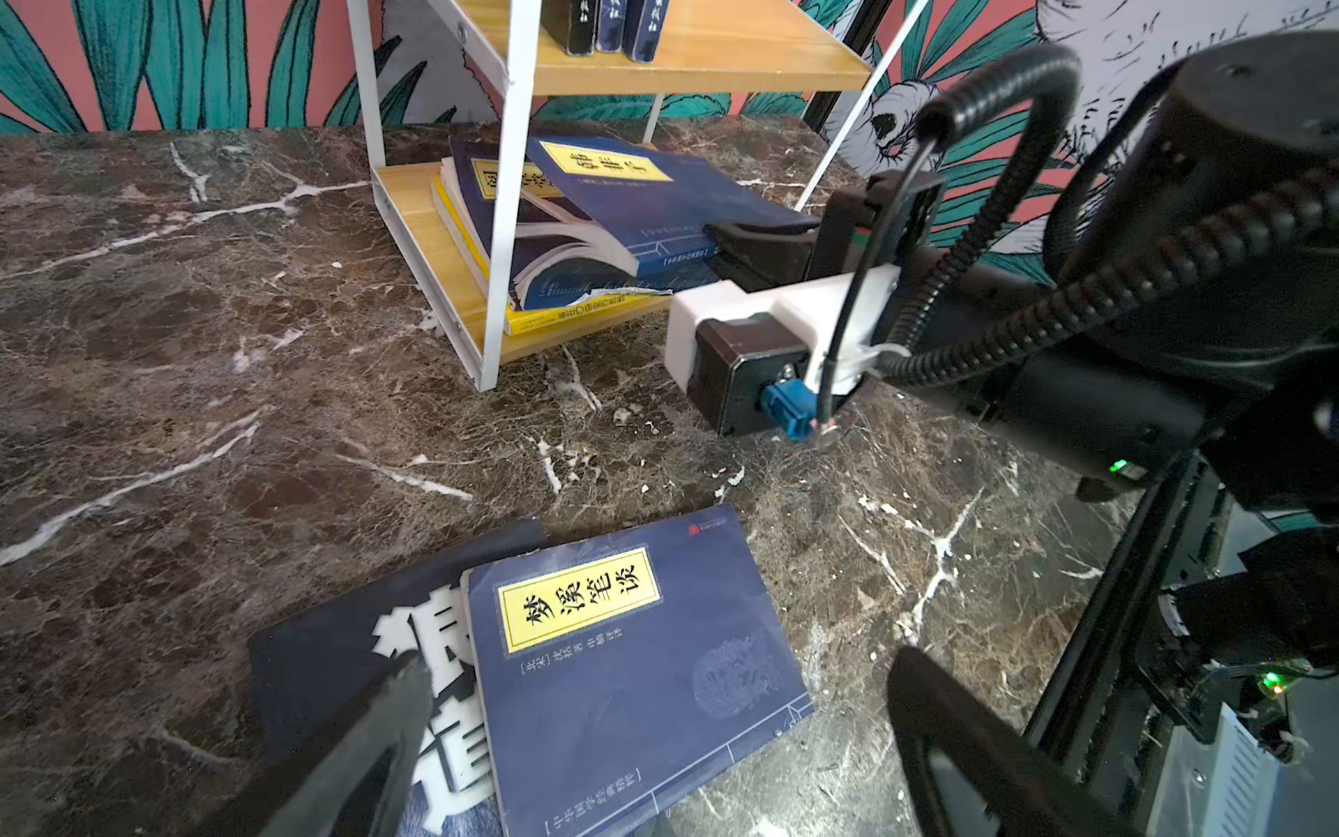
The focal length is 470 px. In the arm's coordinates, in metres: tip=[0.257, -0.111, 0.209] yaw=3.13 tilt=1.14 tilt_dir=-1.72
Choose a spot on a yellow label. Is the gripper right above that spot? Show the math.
Yellow label: pixel (551, 605)
Spot straight below the gripper: (551, 742)
Error right in the image ~ -0.008 m
Error up in the image ~ 0.058 m
Image right, in the arm's axes = (cos(yaw), sin(yaw)) = (cos(3.13), sin(3.13)) = (-1.000, 0.012)
Image up, in the arm's axes = (-sin(yaw), cos(yaw)) = (-0.012, -1.000)
Move = error right * image right + error up * image up = -0.008 * (-1.000, 0.012) + 0.058 * (-0.012, -1.000) = (0.007, -0.058) m
New position = tip + move = (0.257, -0.111) + (0.007, -0.058) = (0.264, -0.169) m
Length of the move = sqrt(0.007**2 + (-0.058)**2) = 0.058 m
Lined up (within 0.02 m)? 0.058 >= 0.02, so no
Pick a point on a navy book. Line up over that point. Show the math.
Navy book: pixel (634, 664)
Spot straight below the gripper: (551, 742)
Error right in the image ~ 0.043 m
Error up in the image ~ 0.034 m
Image right, in the arm's axes = (cos(yaw), sin(yaw)) = (cos(3.13), sin(3.13)) = (-1.000, 0.012)
Image up, in the arm's axes = (-sin(yaw), cos(yaw)) = (-0.012, -1.000)
Move = error right * image right + error up * image up = 0.043 * (-1.000, 0.012) + 0.034 * (-0.012, -1.000) = (-0.043, -0.033) m
New position = tip + move = (0.257, -0.111) + (-0.043, -0.033) = (0.214, -0.144) m
Length of the move = sqrt((-0.043)**2 + (-0.033)**2) = 0.054 m
Lined up to begin with (within 0.02 m)? 0.054 >= 0.02, so no
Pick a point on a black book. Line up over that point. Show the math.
Black book: pixel (579, 39)
Spot straight below the gripper: (551, 742)
Error right in the image ~ -0.038 m, after correcting for the viewing angle (in raw pixels, the point is right of the landing spot)
Error up in the image ~ 0.222 m
Image right, in the arm's axes = (cos(yaw), sin(yaw)) = (cos(3.13), sin(3.13)) = (-1.000, 0.012)
Image up, in the arm's axes = (-sin(yaw), cos(yaw)) = (-0.012, -1.000)
Move = error right * image right + error up * image up = -0.038 * (-1.000, 0.012) + 0.222 * (-0.012, -1.000) = (0.035, -0.222) m
New position = tip + move = (0.257, -0.111) + (0.035, -0.222) = (0.292, -0.333) m
Length of the move = sqrt(0.035**2 + (-0.222)**2) = 0.225 m
Lined up to begin with (within 0.02 m)? 0.225 >= 0.02, so no
